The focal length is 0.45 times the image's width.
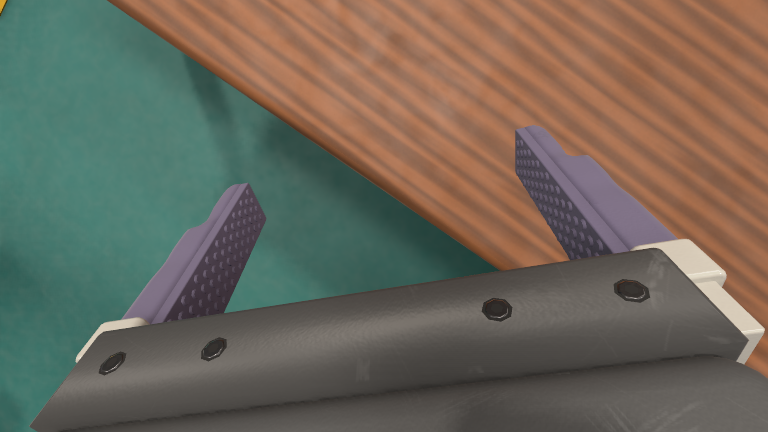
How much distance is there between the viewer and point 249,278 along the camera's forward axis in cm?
116.5

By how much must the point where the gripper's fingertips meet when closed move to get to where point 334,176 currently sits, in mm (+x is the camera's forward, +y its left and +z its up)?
(953, 152, 106)

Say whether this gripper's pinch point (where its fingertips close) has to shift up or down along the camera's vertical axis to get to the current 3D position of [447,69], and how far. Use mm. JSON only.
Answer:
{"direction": "up", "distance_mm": 105}

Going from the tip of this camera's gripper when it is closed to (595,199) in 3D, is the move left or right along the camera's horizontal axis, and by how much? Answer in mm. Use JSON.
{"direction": "right", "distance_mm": 57}

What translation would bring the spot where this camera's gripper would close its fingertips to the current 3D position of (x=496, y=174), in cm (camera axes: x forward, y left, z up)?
(14.7, -9.5, 1.8)

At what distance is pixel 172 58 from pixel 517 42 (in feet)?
3.917

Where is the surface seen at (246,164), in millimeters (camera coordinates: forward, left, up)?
(1131, 435, 163)

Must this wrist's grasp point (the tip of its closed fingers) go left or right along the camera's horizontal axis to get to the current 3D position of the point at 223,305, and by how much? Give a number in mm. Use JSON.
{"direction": "left", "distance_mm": 53}

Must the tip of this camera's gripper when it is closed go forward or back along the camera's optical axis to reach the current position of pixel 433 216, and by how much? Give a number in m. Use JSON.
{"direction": "forward", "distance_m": 0.158}

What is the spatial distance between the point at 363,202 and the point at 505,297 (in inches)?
41.23

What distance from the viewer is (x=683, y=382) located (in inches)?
1.72

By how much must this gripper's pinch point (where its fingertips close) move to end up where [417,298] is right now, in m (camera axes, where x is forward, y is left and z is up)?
(-0.088, -0.007, -0.031)

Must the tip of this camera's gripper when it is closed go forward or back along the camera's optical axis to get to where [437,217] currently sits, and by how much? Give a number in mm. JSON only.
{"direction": "forward", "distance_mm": 157}

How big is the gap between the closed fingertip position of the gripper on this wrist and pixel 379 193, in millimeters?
944

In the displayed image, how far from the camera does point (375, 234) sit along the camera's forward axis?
110.8 centimetres

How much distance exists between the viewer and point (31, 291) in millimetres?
1256

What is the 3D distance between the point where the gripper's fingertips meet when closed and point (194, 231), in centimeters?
7.4

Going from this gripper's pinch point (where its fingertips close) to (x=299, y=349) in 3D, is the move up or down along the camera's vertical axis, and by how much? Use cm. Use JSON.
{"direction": "down", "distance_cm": 3.9}

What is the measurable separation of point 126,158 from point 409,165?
123.4 centimetres

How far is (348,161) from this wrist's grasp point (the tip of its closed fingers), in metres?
0.170
